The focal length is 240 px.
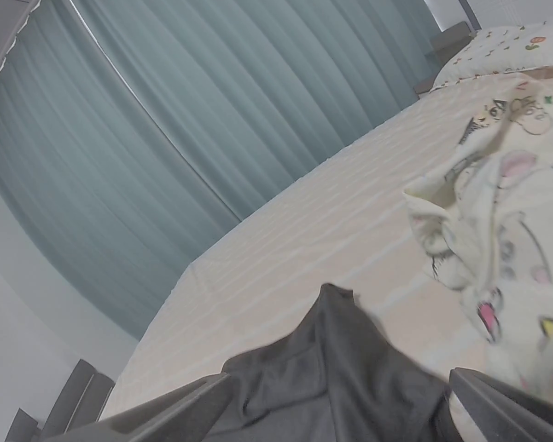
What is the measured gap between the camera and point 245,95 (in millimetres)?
1309

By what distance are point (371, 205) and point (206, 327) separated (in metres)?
0.40

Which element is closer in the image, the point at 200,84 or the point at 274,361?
the point at 274,361

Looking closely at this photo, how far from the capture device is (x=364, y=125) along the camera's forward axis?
1314 millimetres

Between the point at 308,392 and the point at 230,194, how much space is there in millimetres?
1420

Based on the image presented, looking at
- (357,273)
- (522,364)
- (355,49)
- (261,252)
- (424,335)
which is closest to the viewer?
(522,364)

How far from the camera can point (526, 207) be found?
0.241 feet

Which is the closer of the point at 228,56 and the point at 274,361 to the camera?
the point at 274,361

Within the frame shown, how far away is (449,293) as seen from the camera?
0.520 ft

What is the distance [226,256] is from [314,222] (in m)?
0.44

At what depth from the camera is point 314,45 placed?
3.884 ft

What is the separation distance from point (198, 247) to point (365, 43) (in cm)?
164.3

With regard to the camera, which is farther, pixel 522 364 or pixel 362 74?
pixel 362 74

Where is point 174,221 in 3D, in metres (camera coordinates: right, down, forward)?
(-0.688, -0.012, 1.610)

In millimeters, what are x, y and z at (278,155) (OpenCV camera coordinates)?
(6, -385, 1412)

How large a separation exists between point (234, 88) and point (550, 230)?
149.1 cm

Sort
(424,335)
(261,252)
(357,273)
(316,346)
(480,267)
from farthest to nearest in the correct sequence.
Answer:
(261,252) → (357,273) → (316,346) → (424,335) → (480,267)

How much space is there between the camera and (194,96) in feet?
4.34

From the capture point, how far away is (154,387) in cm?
41.8

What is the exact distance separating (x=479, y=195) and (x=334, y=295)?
0.14 meters

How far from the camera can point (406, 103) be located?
4.168ft

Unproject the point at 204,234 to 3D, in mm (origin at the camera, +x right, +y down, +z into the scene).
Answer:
(-488, 82, 1625)

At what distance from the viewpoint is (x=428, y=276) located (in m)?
0.19
